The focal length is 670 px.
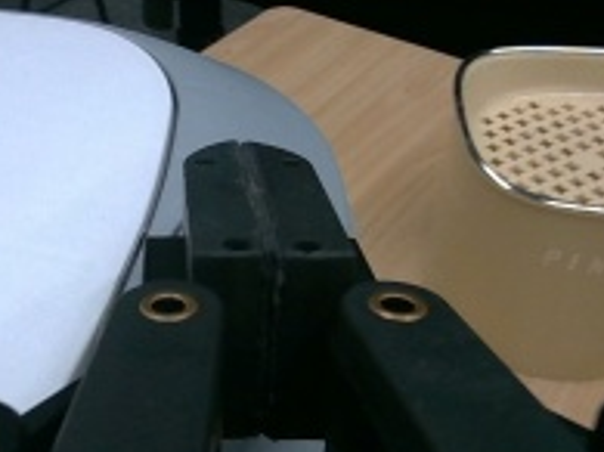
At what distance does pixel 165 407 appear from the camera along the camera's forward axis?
5.9cm

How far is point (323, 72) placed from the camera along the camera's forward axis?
2.072 ft

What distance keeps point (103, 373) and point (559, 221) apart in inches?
11.46

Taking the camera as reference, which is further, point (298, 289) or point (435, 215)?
point (435, 215)

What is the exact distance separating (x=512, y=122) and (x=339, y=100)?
0.731ft

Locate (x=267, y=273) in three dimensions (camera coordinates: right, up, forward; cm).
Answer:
(-0.4, -0.6, 8.3)

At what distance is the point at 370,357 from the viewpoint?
0.230 feet

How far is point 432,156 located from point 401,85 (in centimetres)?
10.3

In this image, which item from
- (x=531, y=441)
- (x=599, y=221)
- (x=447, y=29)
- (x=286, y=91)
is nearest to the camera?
(x=531, y=441)

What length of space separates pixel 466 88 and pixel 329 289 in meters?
0.33

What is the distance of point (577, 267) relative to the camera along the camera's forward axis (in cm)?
33.8

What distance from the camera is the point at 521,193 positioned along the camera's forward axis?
32.3 centimetres

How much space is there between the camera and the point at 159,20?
1.70m

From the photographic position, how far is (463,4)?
1201 millimetres

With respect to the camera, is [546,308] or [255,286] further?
[546,308]

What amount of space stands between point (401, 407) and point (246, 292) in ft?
0.09

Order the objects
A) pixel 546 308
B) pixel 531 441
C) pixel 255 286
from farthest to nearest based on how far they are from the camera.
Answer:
1. pixel 546 308
2. pixel 255 286
3. pixel 531 441

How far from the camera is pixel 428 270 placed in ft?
1.43

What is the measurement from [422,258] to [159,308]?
40.1cm

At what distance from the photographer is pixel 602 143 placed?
38.9 cm

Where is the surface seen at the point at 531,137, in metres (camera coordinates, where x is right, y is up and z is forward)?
(0.123, 0.048, 0.390)

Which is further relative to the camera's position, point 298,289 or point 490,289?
point 490,289

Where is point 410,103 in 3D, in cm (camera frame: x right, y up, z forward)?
(9.0, 10.5, 59.9)
